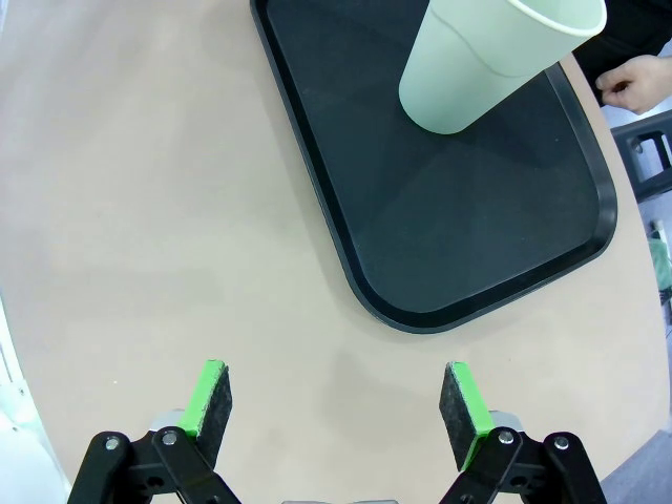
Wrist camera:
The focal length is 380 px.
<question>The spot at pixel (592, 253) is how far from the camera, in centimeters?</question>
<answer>Looks like 28.2 centimeters.</answer>
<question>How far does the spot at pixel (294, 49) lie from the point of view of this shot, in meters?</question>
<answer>Somewhere near 0.278 meters.</answer>
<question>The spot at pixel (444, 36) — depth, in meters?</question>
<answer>About 0.174 meters.</answer>
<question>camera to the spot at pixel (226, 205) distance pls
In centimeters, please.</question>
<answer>26.8 centimeters from the camera.</answer>
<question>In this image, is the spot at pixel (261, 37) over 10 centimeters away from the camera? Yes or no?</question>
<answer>yes</answer>
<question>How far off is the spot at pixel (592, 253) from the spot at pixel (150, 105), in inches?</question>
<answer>Straight line: 15.6 inches.</answer>
